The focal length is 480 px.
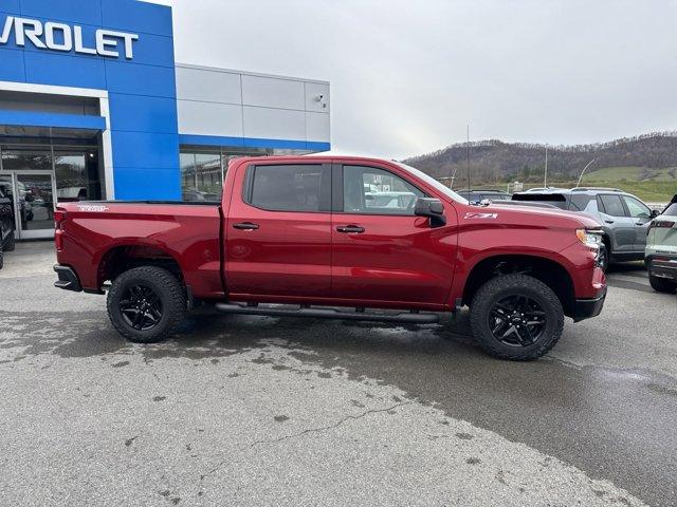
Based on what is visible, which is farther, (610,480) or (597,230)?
(597,230)

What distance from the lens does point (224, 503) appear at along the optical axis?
8.36ft

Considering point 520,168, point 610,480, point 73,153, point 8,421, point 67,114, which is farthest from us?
point 520,168

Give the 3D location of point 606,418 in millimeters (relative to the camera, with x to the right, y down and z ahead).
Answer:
(1973, 1218, 3555)

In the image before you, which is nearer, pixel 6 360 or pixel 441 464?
pixel 441 464

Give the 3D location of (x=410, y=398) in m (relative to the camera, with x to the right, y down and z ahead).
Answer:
(0.58, 1.16, 3.86)

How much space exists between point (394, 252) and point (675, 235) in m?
5.24

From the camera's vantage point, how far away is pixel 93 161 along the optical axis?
16734 millimetres

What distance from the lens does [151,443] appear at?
10.4 ft

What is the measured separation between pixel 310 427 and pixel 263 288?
196 cm

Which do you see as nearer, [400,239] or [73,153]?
[400,239]

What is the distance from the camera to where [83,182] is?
16.5 metres

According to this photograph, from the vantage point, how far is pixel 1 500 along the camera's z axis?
257 cm

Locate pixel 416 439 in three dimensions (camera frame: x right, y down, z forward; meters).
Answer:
(0.52, 1.24, 3.22)

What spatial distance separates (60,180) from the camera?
16.2 metres

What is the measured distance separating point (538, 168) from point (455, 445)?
51.7 m

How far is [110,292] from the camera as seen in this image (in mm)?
5207

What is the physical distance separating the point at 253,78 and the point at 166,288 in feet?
47.7

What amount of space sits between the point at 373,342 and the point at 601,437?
2.49 metres

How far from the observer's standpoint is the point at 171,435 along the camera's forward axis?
325cm

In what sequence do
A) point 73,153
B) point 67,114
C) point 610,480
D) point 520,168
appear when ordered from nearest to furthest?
point 610,480 → point 67,114 → point 73,153 → point 520,168

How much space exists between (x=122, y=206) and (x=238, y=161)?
134cm

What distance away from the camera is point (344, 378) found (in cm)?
426
